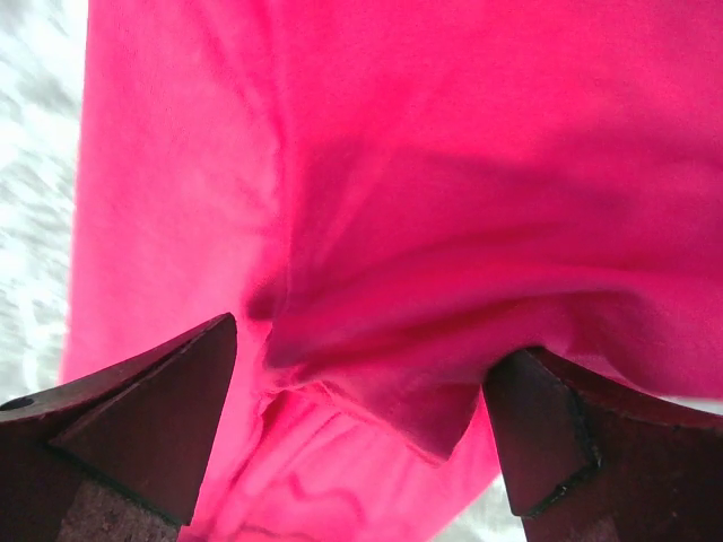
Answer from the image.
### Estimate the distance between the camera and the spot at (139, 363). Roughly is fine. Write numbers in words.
Four inches.

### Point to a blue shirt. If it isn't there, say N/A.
N/A

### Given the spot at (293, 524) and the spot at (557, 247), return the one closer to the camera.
The spot at (557, 247).

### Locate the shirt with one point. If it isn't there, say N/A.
(430, 225)

